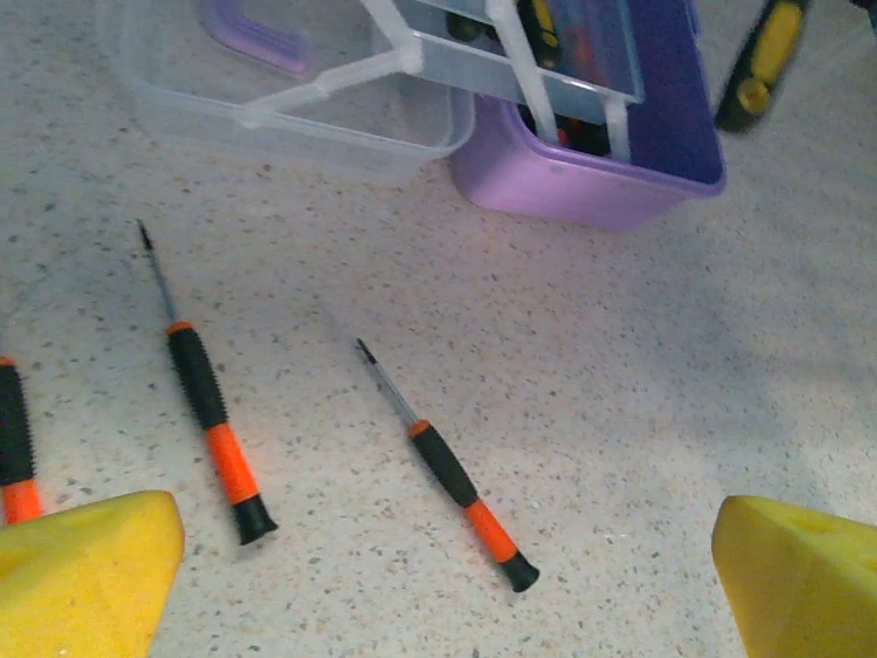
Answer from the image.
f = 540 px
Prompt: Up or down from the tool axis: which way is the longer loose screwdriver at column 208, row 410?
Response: Down

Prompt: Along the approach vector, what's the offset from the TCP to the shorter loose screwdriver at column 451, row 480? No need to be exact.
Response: 13 cm

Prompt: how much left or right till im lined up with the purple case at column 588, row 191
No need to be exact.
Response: Right 8 cm

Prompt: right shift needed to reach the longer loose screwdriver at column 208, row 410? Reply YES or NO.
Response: NO

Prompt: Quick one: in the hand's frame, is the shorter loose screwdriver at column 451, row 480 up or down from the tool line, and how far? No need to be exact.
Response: Down 11 cm

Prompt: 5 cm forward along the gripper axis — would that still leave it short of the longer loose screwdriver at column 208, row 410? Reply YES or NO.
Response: YES

